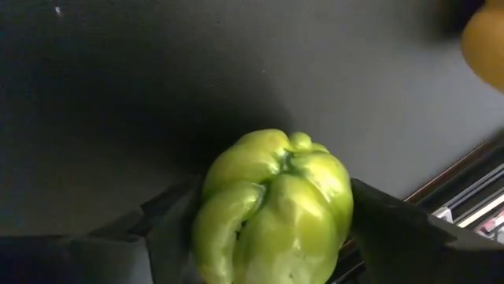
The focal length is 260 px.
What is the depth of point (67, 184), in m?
0.11
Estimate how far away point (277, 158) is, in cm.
9.0
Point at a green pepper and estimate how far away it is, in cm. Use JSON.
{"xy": [272, 224], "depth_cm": 7.6}
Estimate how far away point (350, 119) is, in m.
0.14
